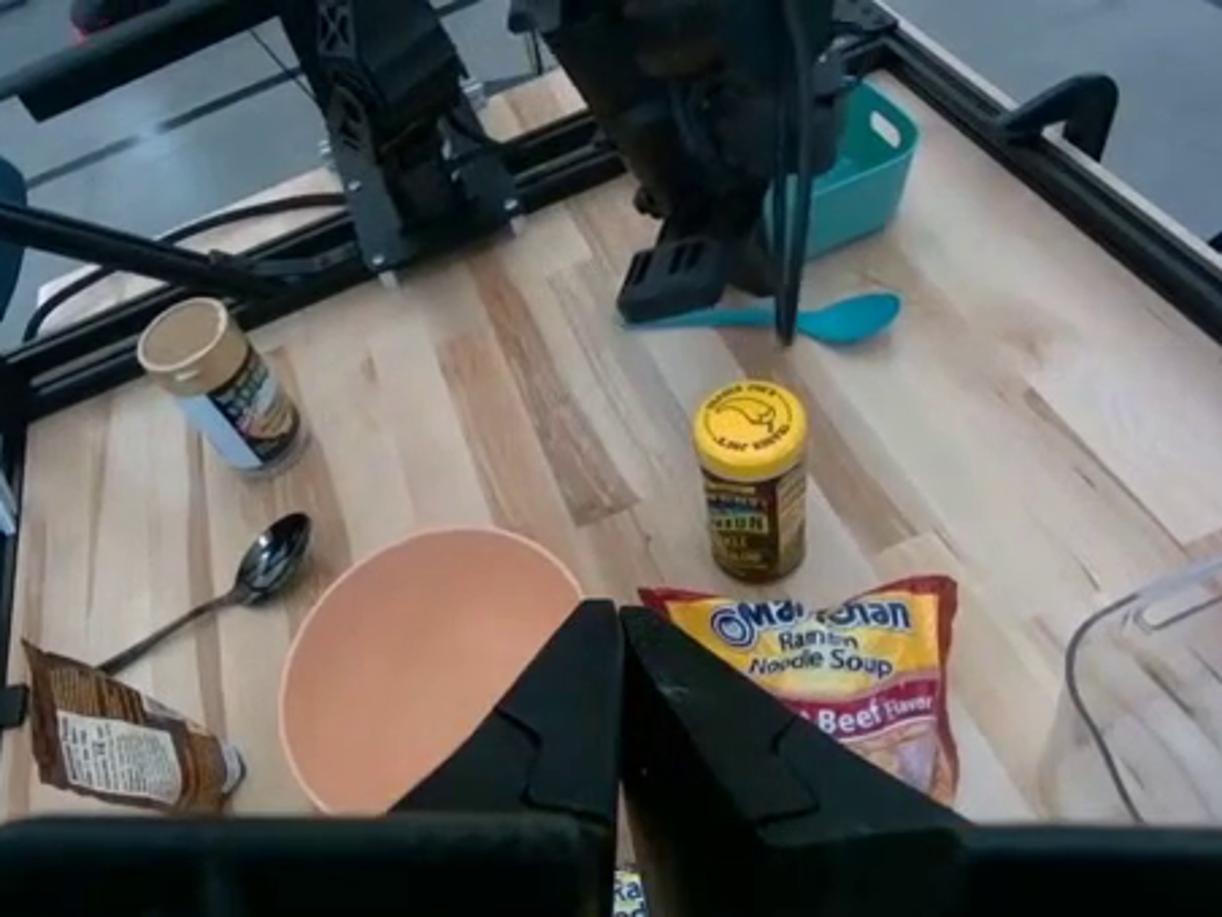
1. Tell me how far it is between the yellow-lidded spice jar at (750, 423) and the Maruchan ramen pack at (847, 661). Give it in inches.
4.2
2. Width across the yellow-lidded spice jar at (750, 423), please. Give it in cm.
4.4
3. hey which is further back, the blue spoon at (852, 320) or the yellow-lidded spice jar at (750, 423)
blue spoon
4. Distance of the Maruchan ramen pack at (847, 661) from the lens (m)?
0.361
